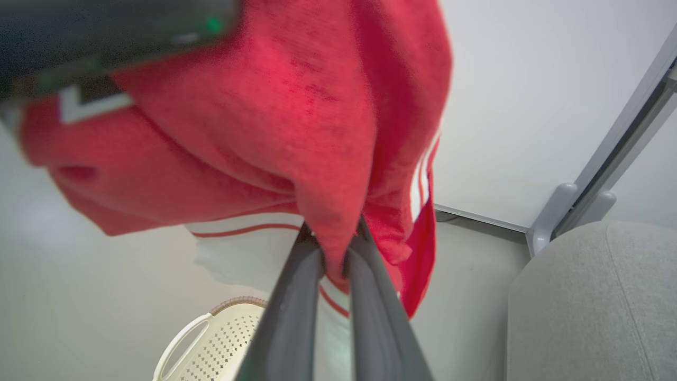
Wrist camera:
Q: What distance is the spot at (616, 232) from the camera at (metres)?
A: 0.344 metres
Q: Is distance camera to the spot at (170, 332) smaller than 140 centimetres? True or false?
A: true
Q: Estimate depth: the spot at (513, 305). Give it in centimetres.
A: 45.9 centimetres
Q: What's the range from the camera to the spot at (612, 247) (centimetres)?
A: 32.4 centimetres
